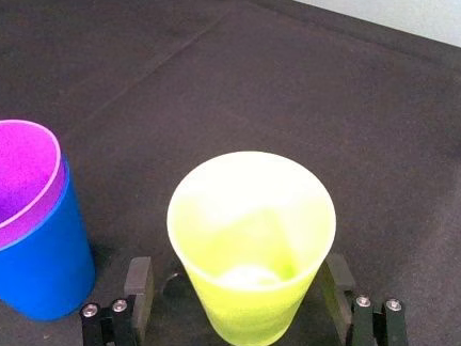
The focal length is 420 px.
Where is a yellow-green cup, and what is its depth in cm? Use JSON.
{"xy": [252, 219], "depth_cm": 20.1}
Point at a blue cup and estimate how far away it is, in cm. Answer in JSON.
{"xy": [41, 274], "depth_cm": 18.2}
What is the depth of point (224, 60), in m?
0.38
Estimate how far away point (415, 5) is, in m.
0.63
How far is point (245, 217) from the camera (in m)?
0.20
